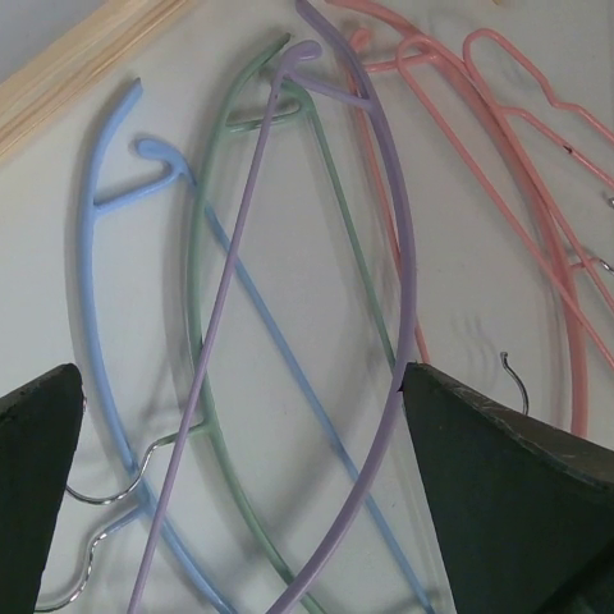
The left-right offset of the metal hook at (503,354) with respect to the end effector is seventeen centimetres to the right.
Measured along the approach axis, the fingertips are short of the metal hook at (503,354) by twelve centimetres.
